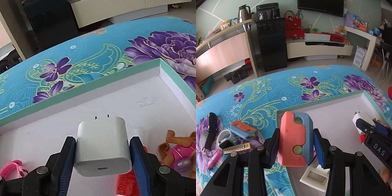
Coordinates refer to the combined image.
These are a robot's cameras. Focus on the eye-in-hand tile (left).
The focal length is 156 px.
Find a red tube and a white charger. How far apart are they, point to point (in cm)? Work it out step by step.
Red tube: pixel (127, 185), depth: about 12.2 cm
White charger: pixel (104, 150), depth: about 10.2 cm
Gap in the image plane: about 4.7 cm
Depth gap = 12.2 - 10.2 = 2.0 cm
Straight-line distance = sqrt(gap in the image plane^2 + depth gap^2) = sqrt(4.7^2 + 2.0^2) = 5.1 cm
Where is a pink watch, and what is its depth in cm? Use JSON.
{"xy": [11, 168], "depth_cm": 17.2}
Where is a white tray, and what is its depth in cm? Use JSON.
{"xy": [77, 94], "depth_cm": 21.1}
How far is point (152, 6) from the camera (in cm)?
122.2
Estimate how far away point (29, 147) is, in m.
0.197
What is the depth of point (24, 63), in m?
0.343
